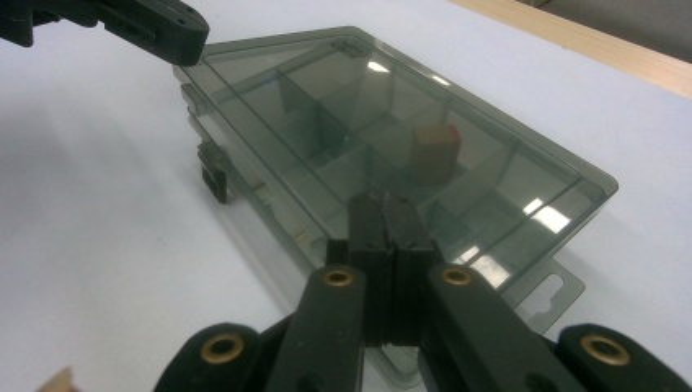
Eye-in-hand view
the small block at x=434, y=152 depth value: 20 centimeters
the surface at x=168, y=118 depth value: 28 centimeters
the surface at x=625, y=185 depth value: 22 centimeters
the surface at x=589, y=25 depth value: 163 centimeters
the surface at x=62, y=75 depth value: 32 centimeters
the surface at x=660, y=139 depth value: 25 centimeters
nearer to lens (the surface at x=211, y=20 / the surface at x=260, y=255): The surface at x=260, y=255
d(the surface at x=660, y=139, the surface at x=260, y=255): 28 centimeters
